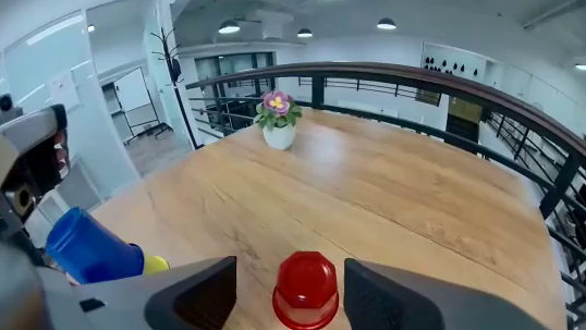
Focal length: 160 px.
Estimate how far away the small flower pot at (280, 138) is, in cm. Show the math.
Actual size ≈ 8.0 cm
Opposite edges: (264, 139), (295, 136)
Size in pixels = √((295 - 264)² + (139 - 136)²) = 31 px
Depth = focal length × actual size / size in pixels = 160 × 8.0 / 31 = 41.3 cm
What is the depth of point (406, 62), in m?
3.558
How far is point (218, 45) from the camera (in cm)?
364.4
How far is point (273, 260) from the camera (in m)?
0.206
